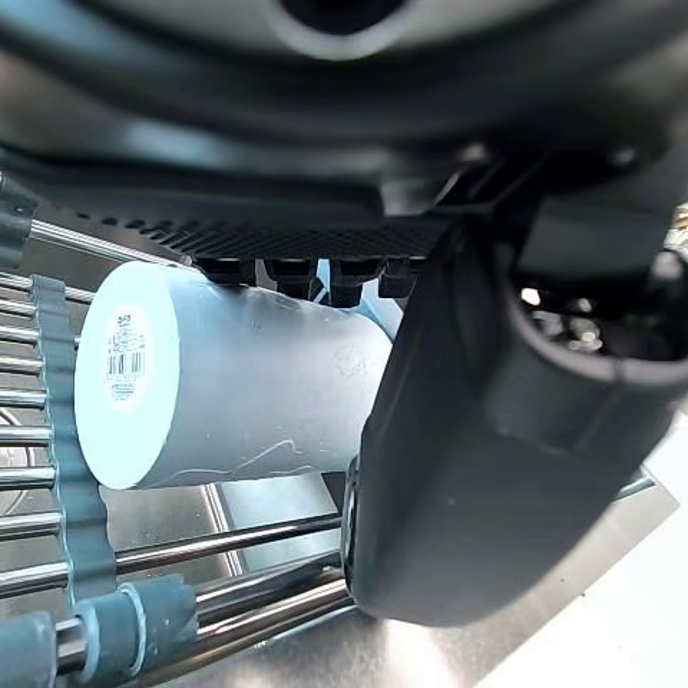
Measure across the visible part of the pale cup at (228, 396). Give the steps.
True size ≈ 5.2 cm
Opposite edges: (214, 481), (246, 289)
Apparent size = √((246 - 214)² + (481 - 289)²) = 195 px
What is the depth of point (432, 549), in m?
0.063
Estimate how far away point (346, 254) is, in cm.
7.6
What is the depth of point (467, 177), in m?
0.047
